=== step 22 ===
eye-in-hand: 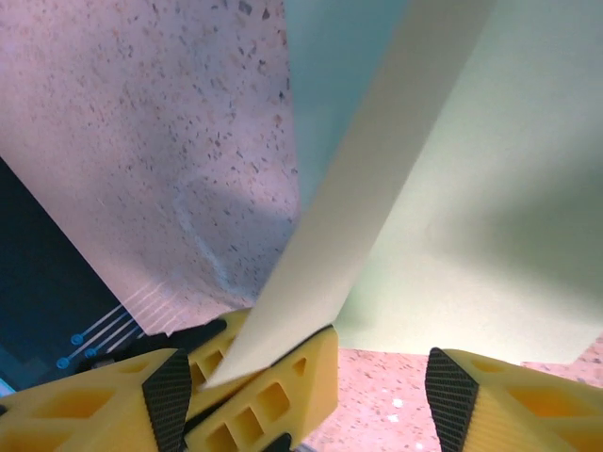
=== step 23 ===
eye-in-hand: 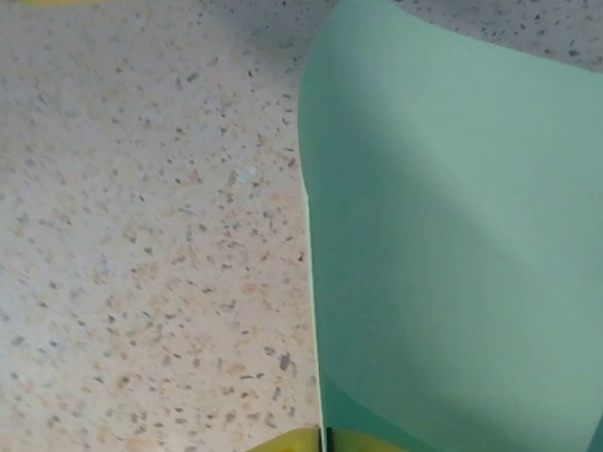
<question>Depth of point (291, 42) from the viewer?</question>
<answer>Around 225 millimetres.</answer>
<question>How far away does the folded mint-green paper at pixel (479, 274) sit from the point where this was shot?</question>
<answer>I'd estimate 146 millimetres.</answer>
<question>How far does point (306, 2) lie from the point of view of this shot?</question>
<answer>I'd say 237 millimetres.</answer>
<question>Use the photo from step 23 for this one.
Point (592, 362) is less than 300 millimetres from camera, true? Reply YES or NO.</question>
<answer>YES.</answer>
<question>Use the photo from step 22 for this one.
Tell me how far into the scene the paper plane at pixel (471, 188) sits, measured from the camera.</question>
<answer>I'd estimate 90 millimetres.</answer>
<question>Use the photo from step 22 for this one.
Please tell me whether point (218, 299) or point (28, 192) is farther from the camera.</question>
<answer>That would be point (28, 192).</answer>
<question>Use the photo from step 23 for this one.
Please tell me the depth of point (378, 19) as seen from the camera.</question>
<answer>Close to 217 millimetres.</answer>
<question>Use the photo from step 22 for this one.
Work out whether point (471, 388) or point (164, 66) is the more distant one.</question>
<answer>Point (164, 66) is farther.</answer>
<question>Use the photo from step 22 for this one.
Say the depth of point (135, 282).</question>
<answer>Around 447 millimetres.</answer>
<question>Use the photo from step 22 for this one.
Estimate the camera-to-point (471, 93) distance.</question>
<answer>Looks like 77 millimetres.</answer>
